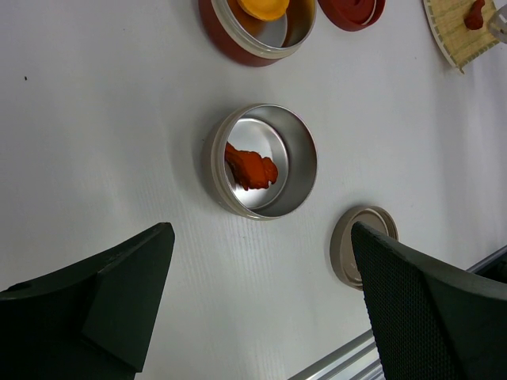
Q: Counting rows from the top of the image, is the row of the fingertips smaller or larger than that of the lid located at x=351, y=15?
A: larger
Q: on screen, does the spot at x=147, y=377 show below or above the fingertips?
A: below
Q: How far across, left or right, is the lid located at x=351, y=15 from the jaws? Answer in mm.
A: 120 millimetres right
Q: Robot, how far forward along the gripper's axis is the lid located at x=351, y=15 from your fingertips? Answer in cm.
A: about 35.9 centimetres
